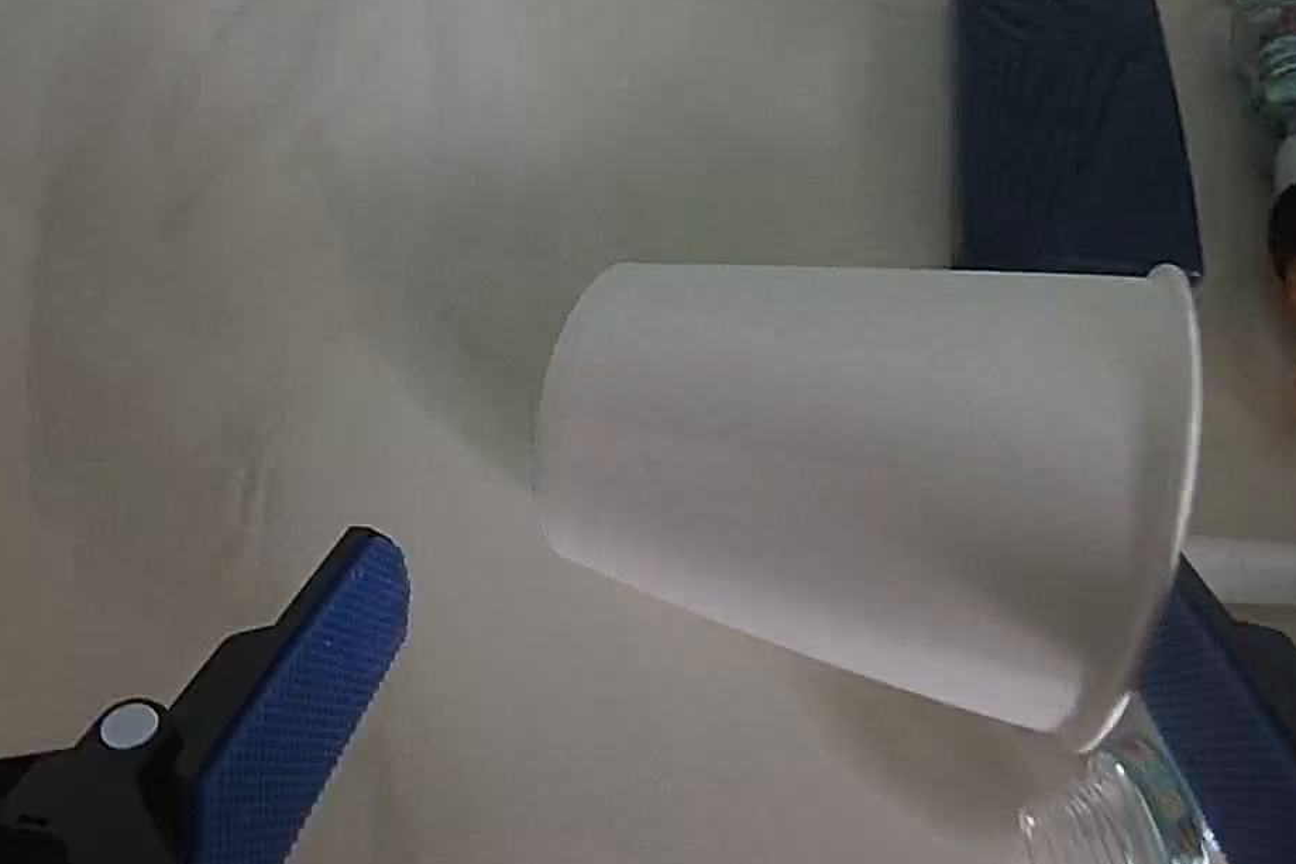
Input: Does the white paper cup measure less than 0.1 meters from side to side?
Output: yes
Input: Measure how far the dark blue case at pixel (x=1064, y=109) and the white paper cup at pixel (x=866, y=489) are from each other. I need it in meters.
Output: 0.104
Input: What distance is the white paper cup from the camera at, in meters?
Output: 0.106
Input: How far into the scene is the dark blue case, counting from the camera, in meters?
Output: 0.170
